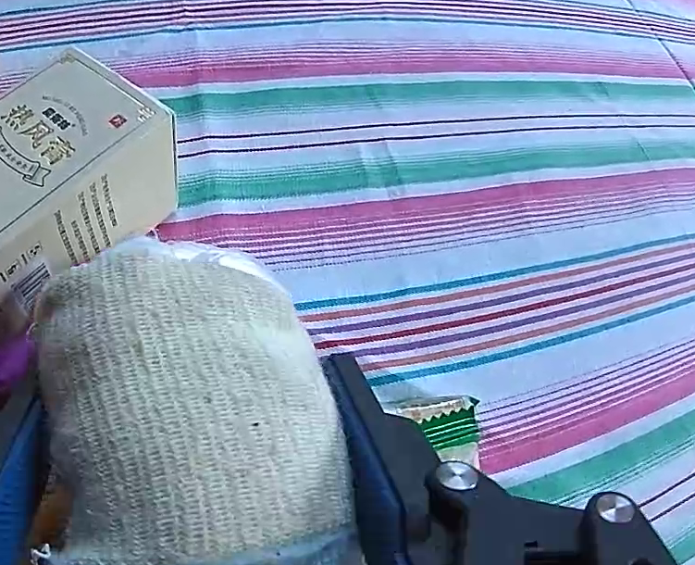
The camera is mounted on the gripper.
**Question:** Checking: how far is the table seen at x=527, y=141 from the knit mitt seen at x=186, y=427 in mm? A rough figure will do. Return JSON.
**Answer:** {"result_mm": 228}

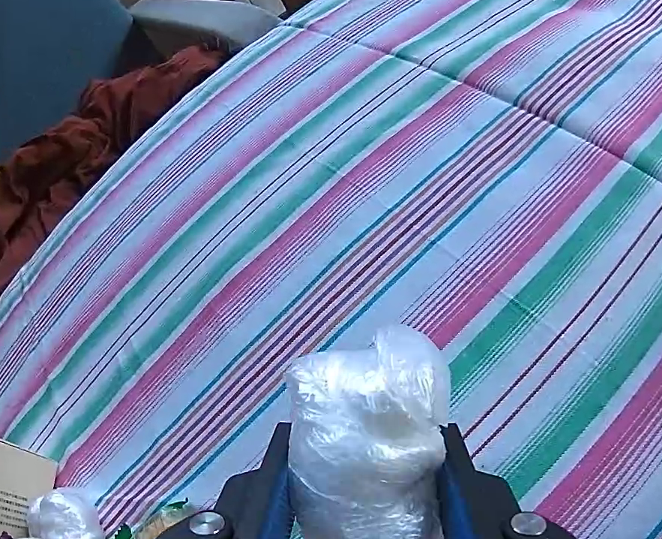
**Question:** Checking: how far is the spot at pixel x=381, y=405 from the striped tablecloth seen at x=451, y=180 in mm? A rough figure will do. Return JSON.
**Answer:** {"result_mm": 156}

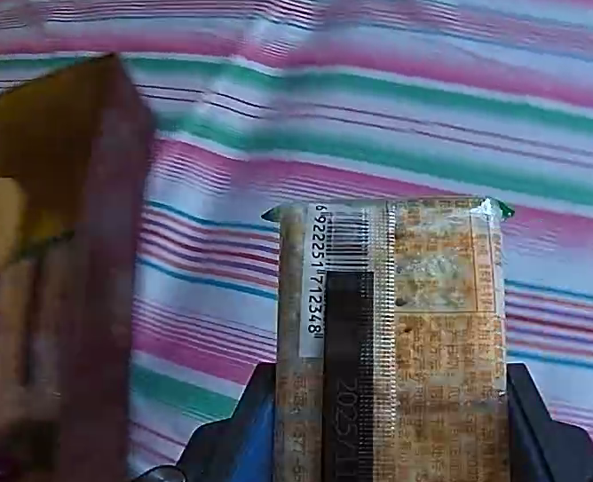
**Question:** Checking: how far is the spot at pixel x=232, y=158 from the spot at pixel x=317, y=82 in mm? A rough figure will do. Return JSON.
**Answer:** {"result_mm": 65}

